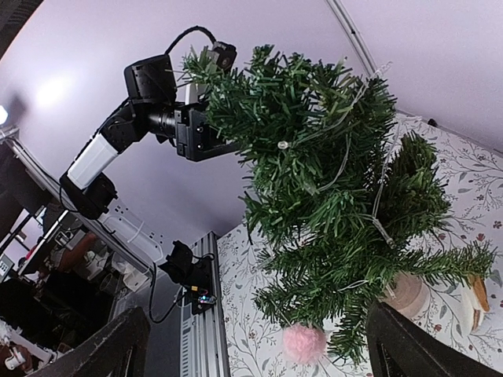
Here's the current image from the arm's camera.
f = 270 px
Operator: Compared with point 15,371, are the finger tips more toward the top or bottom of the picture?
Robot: The finger tips are closer to the top edge than point 15,371.
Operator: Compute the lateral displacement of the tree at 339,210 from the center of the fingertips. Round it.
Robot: Roughly 0.05 metres to the right.
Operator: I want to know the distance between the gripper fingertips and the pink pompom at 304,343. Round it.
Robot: Distance is 0.21 metres.
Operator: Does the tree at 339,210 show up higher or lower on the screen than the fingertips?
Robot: The tree at 339,210 is higher in the image.
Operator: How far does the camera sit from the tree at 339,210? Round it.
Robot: Depth: 0.15 metres.
